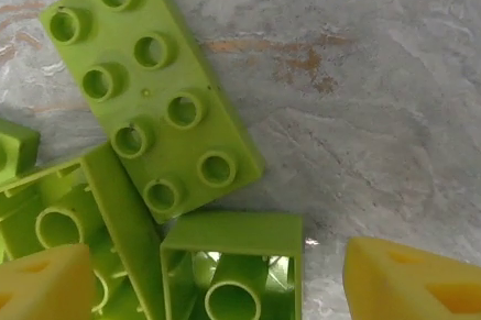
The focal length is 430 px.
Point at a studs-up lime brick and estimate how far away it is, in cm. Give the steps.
Location: (149, 81)
Opposite edges: (98, 118), (206, 58)
Size in pixels = √((206 − 98)² + (118 − 58)²) = 124 px
Physical size ≈ 3.2 cm
Depth = focal length × physical size / size in pixels = 430 × 3.2 / 124 = 11.1 cm
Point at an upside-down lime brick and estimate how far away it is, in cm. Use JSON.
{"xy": [234, 290], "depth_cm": 10.2}
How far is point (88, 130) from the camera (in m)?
0.12
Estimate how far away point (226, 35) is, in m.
0.11
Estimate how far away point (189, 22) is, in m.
0.11
